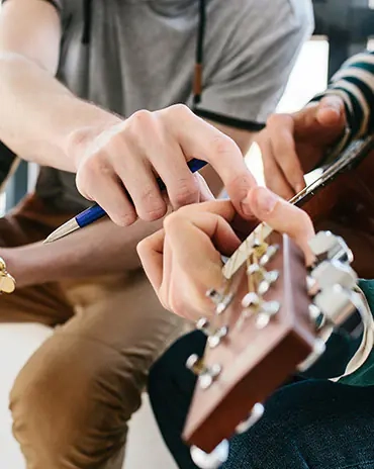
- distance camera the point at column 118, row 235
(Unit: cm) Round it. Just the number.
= 90
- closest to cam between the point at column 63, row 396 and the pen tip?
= pen tip
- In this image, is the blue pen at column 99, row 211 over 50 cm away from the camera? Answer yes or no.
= Yes
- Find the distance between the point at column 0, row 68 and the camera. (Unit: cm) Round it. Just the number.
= 90
